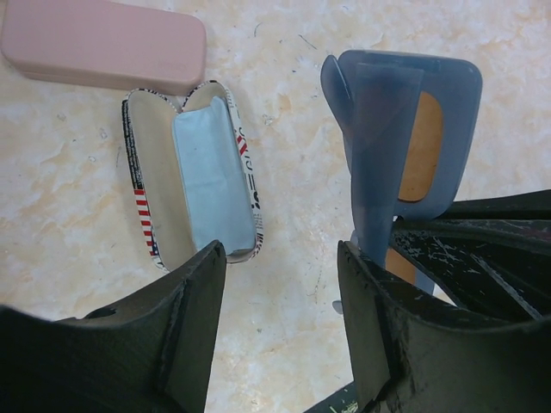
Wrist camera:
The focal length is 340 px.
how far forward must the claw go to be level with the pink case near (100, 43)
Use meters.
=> 0.210
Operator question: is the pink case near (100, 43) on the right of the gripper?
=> No.
